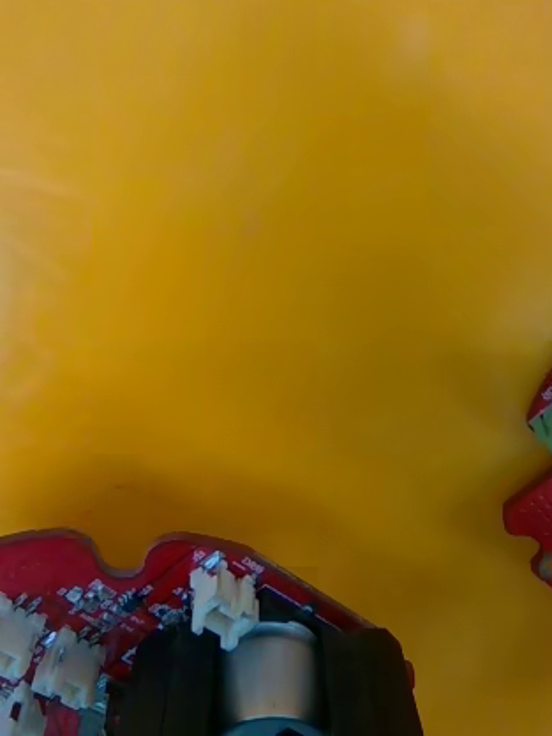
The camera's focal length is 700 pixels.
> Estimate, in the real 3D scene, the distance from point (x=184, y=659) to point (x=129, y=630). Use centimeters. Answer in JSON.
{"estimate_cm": 1.3}
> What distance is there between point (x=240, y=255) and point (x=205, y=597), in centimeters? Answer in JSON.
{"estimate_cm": 5.1}
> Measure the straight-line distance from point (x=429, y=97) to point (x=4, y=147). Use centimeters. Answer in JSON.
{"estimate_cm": 6.2}
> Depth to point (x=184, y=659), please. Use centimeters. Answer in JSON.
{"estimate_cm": 10.3}
